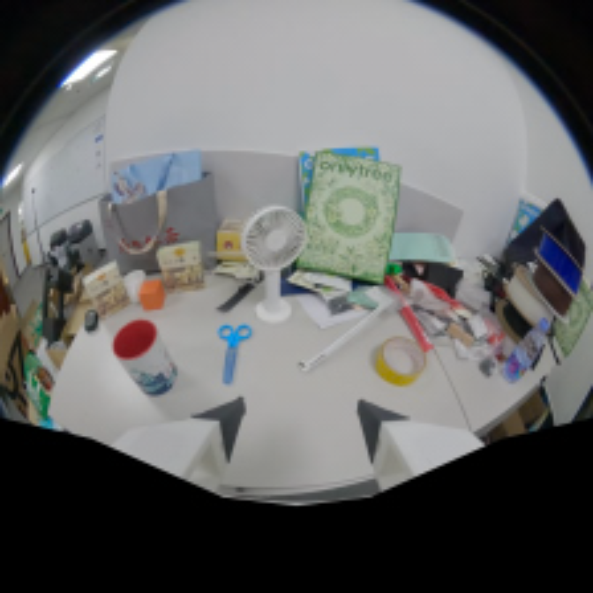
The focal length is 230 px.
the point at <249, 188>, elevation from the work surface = 7.5 inches
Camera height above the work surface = 12.1 inches
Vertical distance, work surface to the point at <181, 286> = 0.8 inches
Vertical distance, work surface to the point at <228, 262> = 1.1 inches
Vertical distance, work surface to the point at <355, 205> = 7.3 inches
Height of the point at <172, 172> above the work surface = 10.5 inches
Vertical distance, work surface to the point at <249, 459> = 0.0 inches
